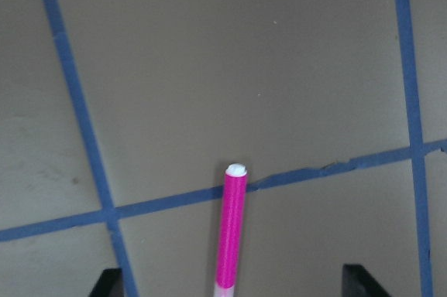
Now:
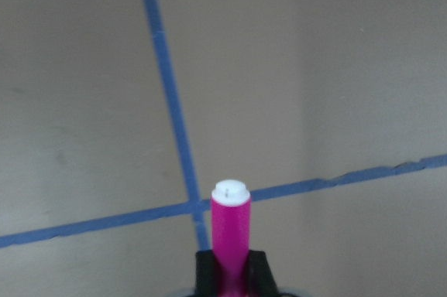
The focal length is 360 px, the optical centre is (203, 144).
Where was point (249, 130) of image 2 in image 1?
[158, 133]
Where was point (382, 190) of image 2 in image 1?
[309, 193]
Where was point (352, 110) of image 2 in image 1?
[268, 108]
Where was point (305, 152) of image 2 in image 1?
[221, 155]
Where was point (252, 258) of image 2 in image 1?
on the gripper
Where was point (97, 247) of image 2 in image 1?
[12, 257]
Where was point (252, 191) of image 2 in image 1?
[167, 197]
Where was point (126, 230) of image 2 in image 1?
[39, 240]
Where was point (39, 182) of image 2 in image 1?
out of view
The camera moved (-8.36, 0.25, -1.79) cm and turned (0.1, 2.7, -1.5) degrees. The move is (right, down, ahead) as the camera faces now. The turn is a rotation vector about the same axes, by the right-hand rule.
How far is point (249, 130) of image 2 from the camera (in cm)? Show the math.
Same point in image 1: (158, 133)
Lens distortion: small
With the camera's turn undone = (158, 133) rotated by (-0.1, -2.7, 1.5) degrees = (141, 132)
Disparity in x = 141 - 249 = -108 px
Pixels from centre = 141 - 203 = -62 px
Depth = (focal length * move right - pixels from centre * move ahead) / disparity = (360 * (-8.36) - (-62) * (-1.79)) / (-108) = (-3009.6 - 110.98) / (-108) = -3120.58 / (-108) = 28.9 cm
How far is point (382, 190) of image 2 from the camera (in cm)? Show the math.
Same point in image 1: (309, 193)
Lens distortion: small
With the camera's turn undone = (309, 193) rotated by (-0.1, -2.7, 1.5) degrees = (290, 196)
Disparity in x = 290 - 382 = -92 px
Pixels from centre = 290 - 203 = 87 px
Depth = (focal length * move right - pixels from centre * move ahead) / disparity = (360 * (-8.36) - 87 * (-1.79)) / (-92) = (-3009.6 - (-155.73)) / (-92) = -2853.87 / (-92) = 31.0 cm
